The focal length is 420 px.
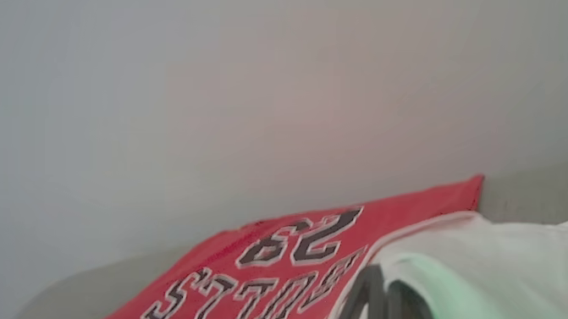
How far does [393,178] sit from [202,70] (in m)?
0.240

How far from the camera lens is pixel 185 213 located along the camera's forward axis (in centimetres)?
65.3

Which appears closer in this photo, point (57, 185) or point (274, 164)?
point (274, 164)

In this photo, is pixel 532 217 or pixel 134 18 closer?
pixel 532 217

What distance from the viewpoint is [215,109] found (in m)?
0.501

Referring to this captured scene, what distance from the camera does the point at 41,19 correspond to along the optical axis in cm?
48.7

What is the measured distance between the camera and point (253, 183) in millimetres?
569

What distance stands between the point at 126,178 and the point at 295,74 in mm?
315

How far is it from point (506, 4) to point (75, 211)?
66.3 centimetres

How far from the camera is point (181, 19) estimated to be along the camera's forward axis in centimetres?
43.4

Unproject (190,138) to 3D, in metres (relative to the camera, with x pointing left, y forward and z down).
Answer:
(0.110, 0.545, -0.024)

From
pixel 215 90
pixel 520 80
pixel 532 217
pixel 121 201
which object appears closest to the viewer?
pixel 532 217

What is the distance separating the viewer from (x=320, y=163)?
1.677 feet

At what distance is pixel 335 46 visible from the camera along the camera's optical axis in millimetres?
404

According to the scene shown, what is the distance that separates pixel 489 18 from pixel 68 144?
532mm

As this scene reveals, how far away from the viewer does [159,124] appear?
1.780 ft

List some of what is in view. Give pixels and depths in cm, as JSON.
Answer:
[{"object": "plain pale wall", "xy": [263, 26], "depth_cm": 41.3}]

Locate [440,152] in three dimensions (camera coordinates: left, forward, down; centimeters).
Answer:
(-17.3, 44.6, -0.9)
